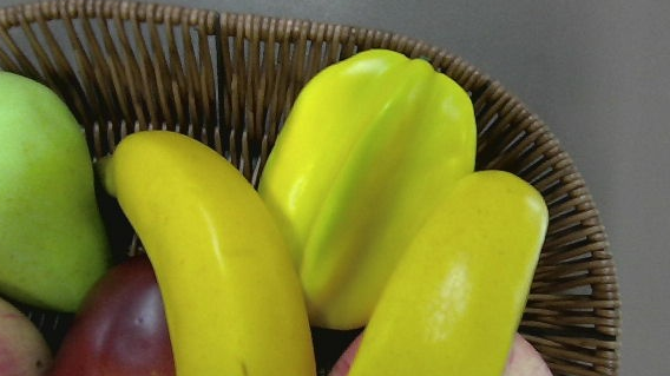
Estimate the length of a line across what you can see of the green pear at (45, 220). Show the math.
Actual size: about 8.0 cm
Endpoints: (45, 86), (45, 308)
Apparent size = 308 - 86 = 222 px
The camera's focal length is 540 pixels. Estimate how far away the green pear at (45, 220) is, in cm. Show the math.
Distance = focal length * actual size / apparent size = 540 * 8.0 / 222 = 19.5 cm
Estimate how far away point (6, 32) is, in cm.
20.3
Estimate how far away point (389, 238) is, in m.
0.19
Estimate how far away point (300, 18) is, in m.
0.25
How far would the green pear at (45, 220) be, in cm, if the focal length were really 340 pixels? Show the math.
Distance = focal length * actual size / apparent size = 340 * 8.0 / 222 = 12.3 cm
